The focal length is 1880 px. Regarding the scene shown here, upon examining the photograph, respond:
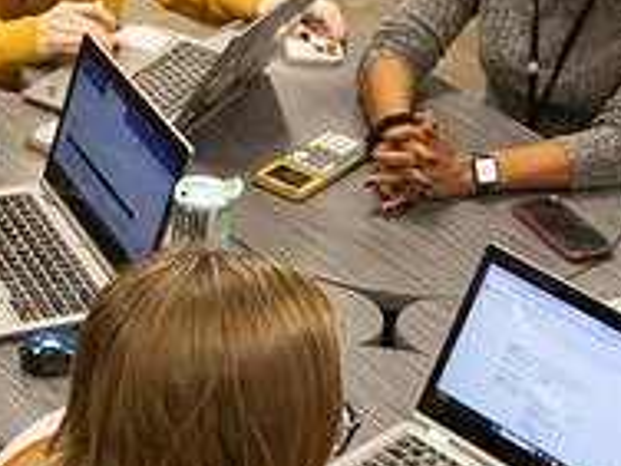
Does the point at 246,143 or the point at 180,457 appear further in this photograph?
the point at 246,143

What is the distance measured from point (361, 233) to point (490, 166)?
0.81ft

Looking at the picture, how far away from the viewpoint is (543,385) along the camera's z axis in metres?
2.23

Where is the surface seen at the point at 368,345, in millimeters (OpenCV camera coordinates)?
(77, 150, 2540)

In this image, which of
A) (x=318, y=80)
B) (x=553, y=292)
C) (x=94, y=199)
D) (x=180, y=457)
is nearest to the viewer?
(x=180, y=457)

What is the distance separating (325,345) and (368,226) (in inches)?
43.9

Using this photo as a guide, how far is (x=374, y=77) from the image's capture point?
306 cm

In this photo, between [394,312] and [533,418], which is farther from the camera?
[394,312]

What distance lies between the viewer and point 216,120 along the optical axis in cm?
300

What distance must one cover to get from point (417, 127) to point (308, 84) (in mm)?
329

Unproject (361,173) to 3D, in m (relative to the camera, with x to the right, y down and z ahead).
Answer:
(0.08, -0.09, 2.91)

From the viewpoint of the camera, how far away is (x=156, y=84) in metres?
3.07

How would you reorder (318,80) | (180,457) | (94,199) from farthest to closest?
(318,80), (94,199), (180,457)

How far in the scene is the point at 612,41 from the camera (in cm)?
314

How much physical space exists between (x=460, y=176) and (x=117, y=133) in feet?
1.85

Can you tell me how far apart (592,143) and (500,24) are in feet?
1.30

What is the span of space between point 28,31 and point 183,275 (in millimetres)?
1529

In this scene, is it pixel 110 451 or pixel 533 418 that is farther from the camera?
pixel 533 418

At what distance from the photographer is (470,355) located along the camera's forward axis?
230cm

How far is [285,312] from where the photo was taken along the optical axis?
5.46 feet

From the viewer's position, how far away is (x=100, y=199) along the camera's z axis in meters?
2.62

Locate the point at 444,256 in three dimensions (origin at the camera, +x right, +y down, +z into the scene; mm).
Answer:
(192, 33, 2730)

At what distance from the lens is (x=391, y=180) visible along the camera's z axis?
2818 mm
